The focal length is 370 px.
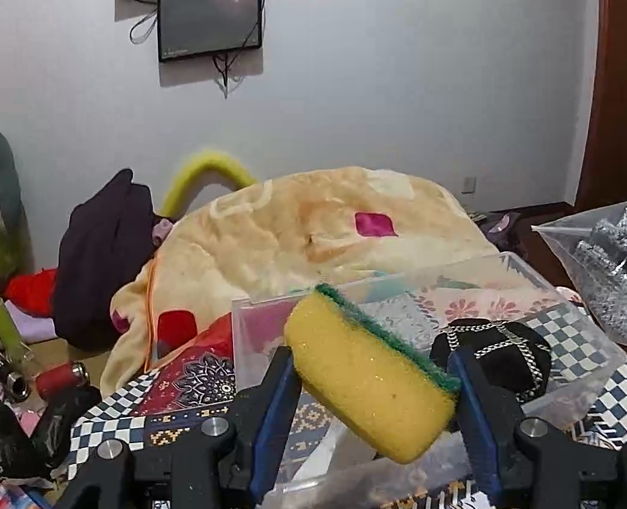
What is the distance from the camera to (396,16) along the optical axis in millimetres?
1324

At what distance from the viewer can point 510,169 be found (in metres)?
1.834

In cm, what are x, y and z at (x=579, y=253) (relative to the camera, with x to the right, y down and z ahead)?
(11.8, -0.1, 13.6)

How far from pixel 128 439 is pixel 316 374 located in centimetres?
24.9

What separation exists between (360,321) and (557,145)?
92.71 inches

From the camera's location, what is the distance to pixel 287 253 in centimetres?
72.6

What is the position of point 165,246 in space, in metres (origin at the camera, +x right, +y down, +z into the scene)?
(-0.327, -0.018, 0.770)

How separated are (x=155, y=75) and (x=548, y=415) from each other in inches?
60.35

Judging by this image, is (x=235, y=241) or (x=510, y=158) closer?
(x=235, y=241)

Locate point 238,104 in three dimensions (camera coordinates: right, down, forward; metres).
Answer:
(-0.316, -0.591, 1.380)

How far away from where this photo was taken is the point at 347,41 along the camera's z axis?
4.416 ft

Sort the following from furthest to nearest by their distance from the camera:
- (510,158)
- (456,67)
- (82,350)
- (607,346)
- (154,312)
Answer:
1. (510,158)
2. (456,67)
3. (82,350)
4. (154,312)
5. (607,346)

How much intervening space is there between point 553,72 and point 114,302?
2252 mm

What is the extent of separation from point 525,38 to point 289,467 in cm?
208.3

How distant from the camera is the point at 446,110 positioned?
1.587m

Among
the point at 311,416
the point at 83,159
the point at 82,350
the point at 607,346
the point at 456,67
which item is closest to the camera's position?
the point at 607,346

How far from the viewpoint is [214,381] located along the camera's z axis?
1.256ft

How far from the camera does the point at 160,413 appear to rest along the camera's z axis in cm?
28.3

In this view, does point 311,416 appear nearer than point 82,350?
Yes

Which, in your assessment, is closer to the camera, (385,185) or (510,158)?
(385,185)

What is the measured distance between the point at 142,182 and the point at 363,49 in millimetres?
1064

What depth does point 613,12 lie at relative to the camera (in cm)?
124.4

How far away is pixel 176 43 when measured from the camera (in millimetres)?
1138
